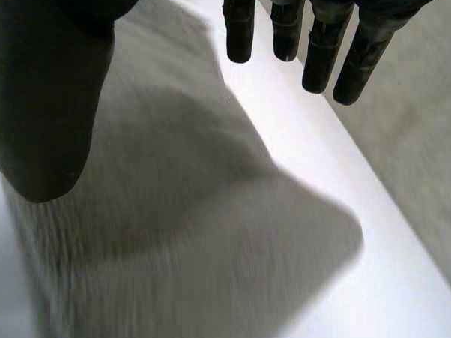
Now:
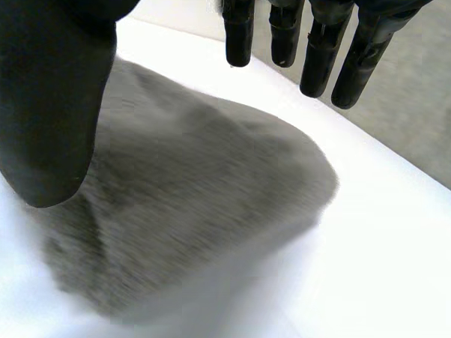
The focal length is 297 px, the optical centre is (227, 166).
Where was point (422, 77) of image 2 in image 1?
[399, 65]
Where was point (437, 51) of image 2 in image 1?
[424, 42]
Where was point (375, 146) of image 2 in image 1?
[331, 120]
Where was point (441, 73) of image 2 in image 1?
[418, 66]
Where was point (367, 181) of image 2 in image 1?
[306, 150]
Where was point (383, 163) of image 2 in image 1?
[330, 138]
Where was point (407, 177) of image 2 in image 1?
[347, 158]
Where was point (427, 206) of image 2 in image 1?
[352, 190]
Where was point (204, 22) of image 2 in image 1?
out of view
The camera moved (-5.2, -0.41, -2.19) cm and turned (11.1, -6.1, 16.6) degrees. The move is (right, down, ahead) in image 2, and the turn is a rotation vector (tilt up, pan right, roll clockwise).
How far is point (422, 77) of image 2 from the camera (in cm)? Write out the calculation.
Same point in image 1: (399, 65)
Lens distortion: small
With the camera's turn undone = (399, 65) rotated by (-11.1, 6.1, -16.6) degrees = (402, 72)
Shift in x = 402 - 422 = -20 px
Pixels from centre = 402 - 227 = 175 px
Depth = (focal length × move right - pixels from centre × move ahead) / shift = (297 × (-5.2) - 175 × (-2.19)) / (-20) = (-1544.4 - (-383.25)) / (-20) = -1161.15 / (-20) = 58.1 cm
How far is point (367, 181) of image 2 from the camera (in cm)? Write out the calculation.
Same point in image 1: (306, 150)
Lens distortion: small
With the camera's turn undone = (306, 150) rotated by (-11.1, 6.1, -16.6) degrees = (341, 180)
Shift in x = 341 - 367 = -26 px
Pixels from centre = 341 - 227 = 114 px
Depth = (focal length × move right - pixels from centre × move ahead) / shift = (297 × (-5.2) - 114 × (-2.19)) / (-26) = (-1544.4 - (-249.66)) / (-26) = -1294.74 / (-26) = 49.8 cm
